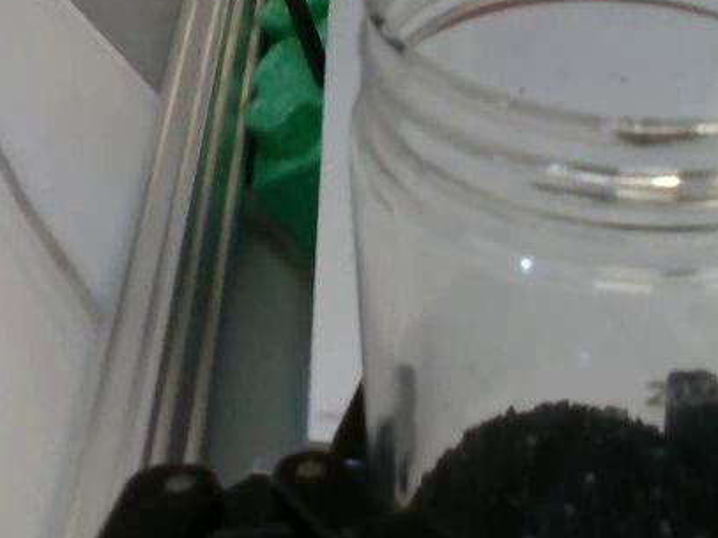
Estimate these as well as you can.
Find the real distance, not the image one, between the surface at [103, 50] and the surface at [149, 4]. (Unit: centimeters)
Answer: I'd say 12.3 cm.
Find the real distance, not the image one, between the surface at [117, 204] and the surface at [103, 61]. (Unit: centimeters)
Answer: I'd say 14.9 cm.
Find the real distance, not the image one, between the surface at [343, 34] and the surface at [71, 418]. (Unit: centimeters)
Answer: I'd say 33.8 cm.
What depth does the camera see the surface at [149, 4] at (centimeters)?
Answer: About 100.6 cm from the camera.
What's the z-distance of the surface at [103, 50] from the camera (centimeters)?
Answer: I'd say 90.4 cm.
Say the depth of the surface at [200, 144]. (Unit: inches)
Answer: Roughly 33.0 in from the viewpoint.
